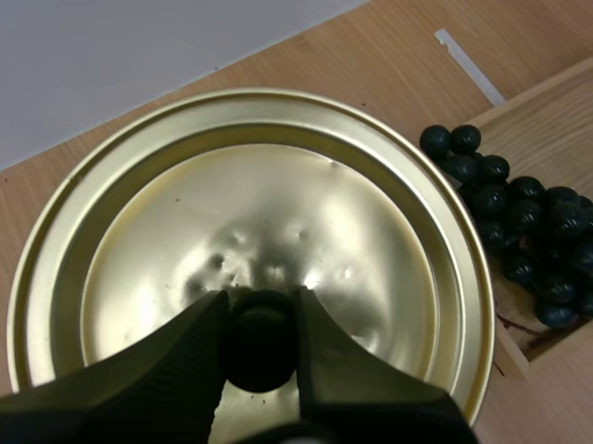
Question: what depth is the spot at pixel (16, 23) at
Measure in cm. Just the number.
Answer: 31.1

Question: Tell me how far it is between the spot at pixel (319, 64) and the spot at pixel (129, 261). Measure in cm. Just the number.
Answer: 23.3

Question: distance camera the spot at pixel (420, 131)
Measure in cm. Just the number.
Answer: 28.9

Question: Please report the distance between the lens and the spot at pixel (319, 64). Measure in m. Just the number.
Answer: 0.305

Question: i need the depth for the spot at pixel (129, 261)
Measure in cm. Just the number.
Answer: 15.0

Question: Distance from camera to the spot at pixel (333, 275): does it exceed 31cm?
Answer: No.

